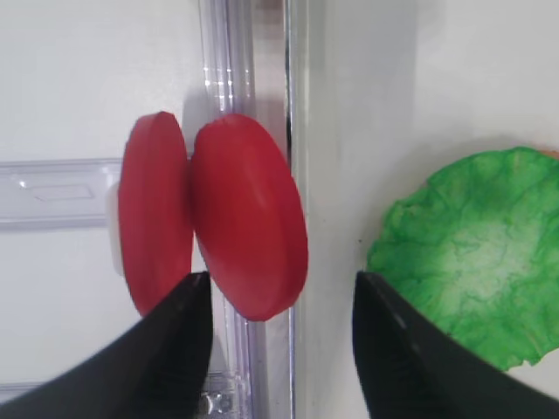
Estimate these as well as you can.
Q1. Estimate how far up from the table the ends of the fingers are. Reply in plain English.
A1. I'd estimate 0.094 m.

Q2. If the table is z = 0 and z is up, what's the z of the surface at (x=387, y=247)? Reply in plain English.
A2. Its height is 0.018 m.

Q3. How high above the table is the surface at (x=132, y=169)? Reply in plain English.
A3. Its height is 0.073 m.

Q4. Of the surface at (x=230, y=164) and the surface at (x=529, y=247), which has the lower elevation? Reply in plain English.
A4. It's the surface at (x=529, y=247).

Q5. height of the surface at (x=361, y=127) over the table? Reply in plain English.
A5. Its height is 0.000 m.

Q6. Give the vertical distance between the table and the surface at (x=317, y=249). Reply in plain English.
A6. It's 0.000 m up.

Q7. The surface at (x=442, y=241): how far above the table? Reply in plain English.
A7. It's 0.019 m up.

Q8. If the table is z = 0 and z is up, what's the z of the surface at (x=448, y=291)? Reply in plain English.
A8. It's 0.018 m up.

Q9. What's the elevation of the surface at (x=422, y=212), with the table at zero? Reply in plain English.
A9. Its height is 0.019 m.

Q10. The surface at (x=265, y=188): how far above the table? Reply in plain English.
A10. It's 0.070 m up.

